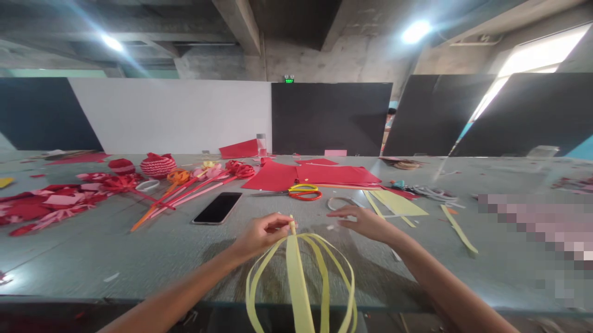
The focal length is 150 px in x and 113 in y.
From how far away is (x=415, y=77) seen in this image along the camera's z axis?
0.771m

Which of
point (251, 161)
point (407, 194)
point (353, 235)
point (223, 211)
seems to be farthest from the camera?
point (251, 161)

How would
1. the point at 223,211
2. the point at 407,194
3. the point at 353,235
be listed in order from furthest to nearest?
the point at 407,194
the point at 223,211
the point at 353,235

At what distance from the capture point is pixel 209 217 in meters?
0.385

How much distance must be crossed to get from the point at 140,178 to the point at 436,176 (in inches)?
50.76

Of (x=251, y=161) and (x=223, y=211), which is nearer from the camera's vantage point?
(x=223, y=211)

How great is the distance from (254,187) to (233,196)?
0.092 meters

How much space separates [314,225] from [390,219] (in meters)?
0.209

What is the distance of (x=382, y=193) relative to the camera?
0.521m

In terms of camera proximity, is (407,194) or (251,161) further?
(251,161)

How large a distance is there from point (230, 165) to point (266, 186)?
0.738ft

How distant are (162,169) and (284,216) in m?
0.630

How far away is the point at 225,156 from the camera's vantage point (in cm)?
101.7

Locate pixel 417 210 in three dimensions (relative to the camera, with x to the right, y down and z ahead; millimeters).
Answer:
(364, 162, 424)

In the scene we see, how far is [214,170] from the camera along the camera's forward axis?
0.600 meters

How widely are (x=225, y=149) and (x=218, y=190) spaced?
2.082 feet

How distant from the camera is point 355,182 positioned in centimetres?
58.5

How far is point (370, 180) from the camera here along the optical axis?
23.67 inches

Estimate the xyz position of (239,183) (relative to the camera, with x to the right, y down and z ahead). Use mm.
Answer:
(-205, 83, 585)

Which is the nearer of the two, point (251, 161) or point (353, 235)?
point (353, 235)

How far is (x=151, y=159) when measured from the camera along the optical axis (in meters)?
0.608

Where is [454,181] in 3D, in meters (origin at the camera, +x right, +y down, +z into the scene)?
(0.662, 0.075, 0.599)

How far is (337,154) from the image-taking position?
104.8 cm
